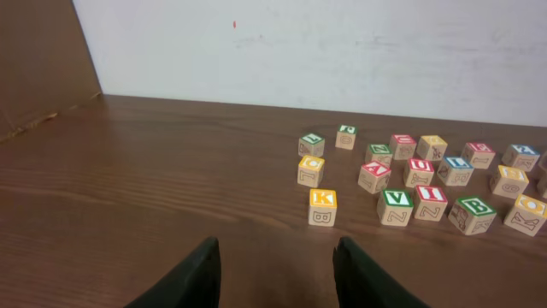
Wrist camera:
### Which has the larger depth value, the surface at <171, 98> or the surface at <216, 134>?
The surface at <171, 98> is further.

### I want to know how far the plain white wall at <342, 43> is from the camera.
Estimated at 536 mm.

